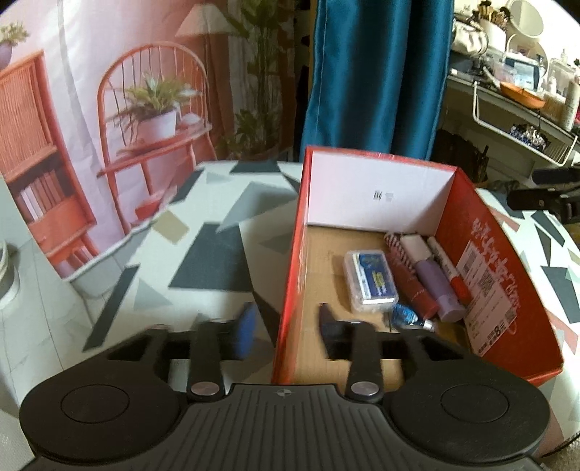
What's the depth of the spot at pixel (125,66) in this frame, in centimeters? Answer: ~53.7 cm.
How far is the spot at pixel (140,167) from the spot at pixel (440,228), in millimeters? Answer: ~812 mm.
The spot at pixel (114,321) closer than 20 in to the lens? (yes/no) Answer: Yes.
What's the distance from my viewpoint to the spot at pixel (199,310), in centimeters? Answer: ~28.6 cm.
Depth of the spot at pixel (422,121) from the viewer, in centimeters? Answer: ~46.4 cm.
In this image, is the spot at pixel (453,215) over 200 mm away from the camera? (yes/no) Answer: Yes.
